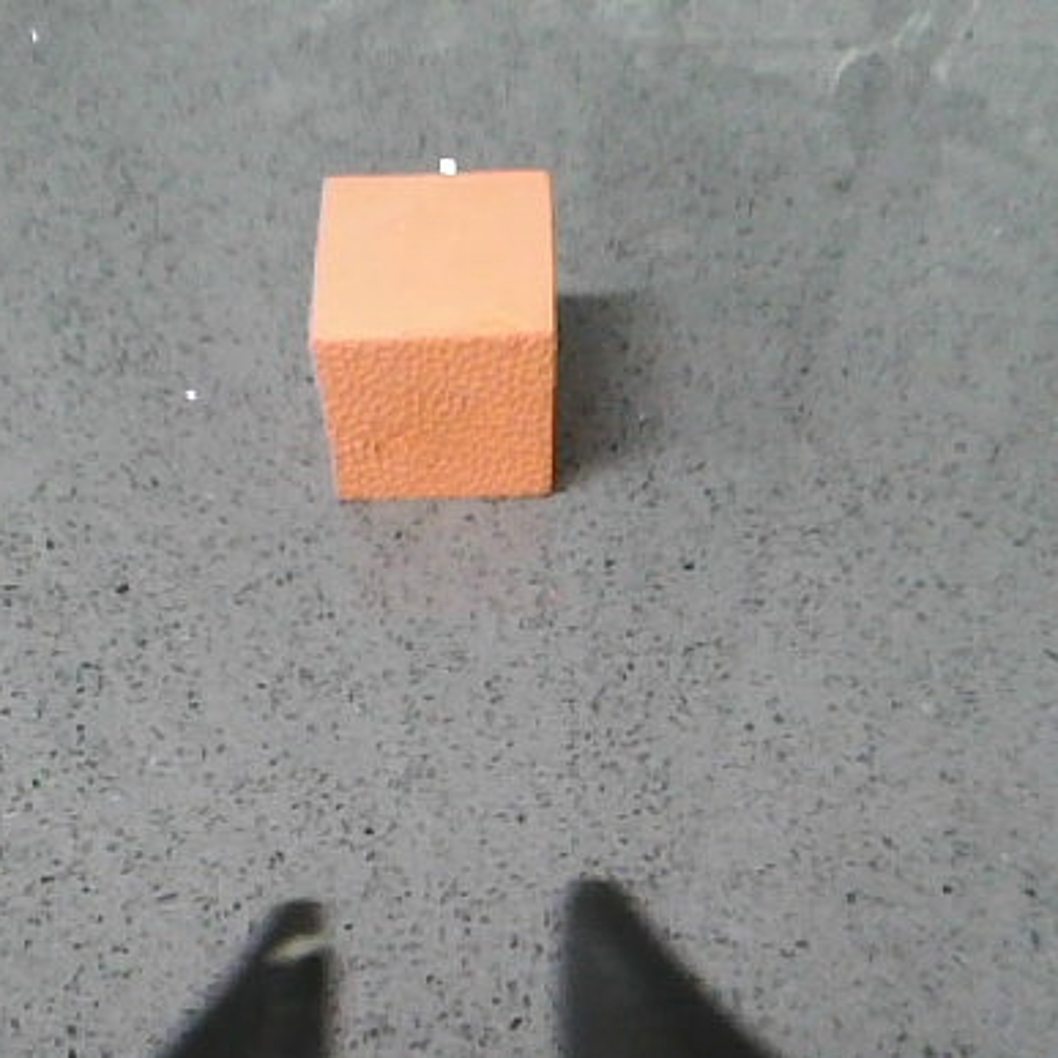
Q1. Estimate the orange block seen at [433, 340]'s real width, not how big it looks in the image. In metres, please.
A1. 0.057

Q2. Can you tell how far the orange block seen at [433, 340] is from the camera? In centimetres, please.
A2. 32.0

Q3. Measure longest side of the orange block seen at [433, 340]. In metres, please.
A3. 0.082

